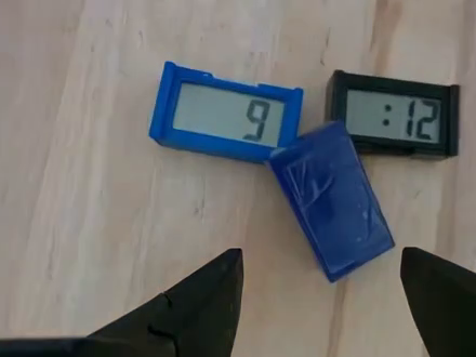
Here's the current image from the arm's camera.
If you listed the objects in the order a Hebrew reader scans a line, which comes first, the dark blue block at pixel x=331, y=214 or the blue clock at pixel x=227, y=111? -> the dark blue block
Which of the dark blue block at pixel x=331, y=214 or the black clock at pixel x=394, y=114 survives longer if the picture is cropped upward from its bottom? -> the black clock
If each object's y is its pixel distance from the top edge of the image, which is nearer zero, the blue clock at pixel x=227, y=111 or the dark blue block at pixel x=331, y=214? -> the blue clock
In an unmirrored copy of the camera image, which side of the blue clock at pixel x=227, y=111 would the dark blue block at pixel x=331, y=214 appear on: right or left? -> right
